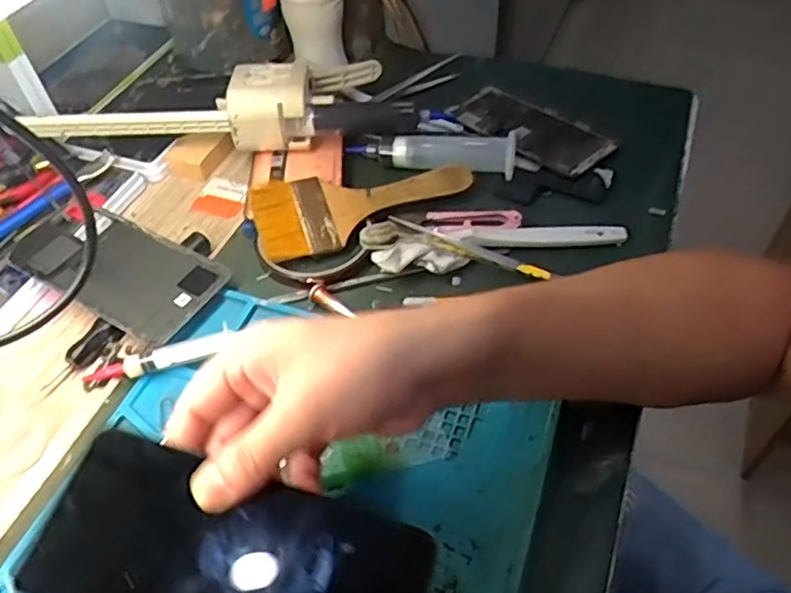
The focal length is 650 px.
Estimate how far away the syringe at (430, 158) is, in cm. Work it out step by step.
Edges: (346, 151), (515, 151)
Real size across the view ≈ 13.2 cm
Size in pixels = 515 - 346 = 169 px
Depth = focal length * real size / size in pixels = 650 * 13.2 / 169 = 50.8 cm
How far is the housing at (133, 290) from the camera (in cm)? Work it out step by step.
Edges: (44, 222), (196, 313)
Real size across the view ≈ 12.4 cm
Size in pixels = sqrt((196 - 44)^2 + (313 - 222)^2) = 177 px
Depth = focal length * real size / size in pixels = 650 * 12.4 / 177 = 45.5 cm
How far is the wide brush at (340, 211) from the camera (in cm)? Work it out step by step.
Edges: (254, 222), (473, 180)
Real size across the view ≈ 16.4 cm
Size in pixels = sqrt((473 - 254)^2 + (222 - 180)^2) = 223 px
Depth = focal length * real size / size in pixels = 650 * 16.4 / 223 = 47.8 cm
